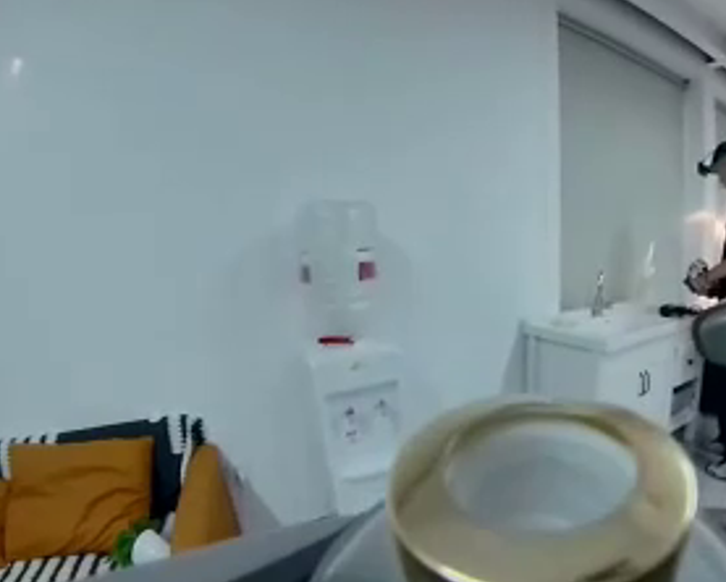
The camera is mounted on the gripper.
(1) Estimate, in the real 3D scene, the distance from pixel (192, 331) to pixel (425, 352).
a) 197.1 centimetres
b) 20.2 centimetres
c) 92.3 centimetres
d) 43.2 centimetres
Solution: c)
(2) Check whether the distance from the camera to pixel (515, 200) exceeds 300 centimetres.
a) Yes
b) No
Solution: b)
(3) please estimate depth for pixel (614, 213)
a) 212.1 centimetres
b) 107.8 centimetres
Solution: a)
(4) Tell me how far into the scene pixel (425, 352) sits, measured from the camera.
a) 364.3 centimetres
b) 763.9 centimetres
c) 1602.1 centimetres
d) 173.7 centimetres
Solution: d)
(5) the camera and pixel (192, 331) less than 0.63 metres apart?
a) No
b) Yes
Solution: a)
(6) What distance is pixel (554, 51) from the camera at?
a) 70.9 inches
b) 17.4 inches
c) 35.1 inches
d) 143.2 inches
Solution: a)
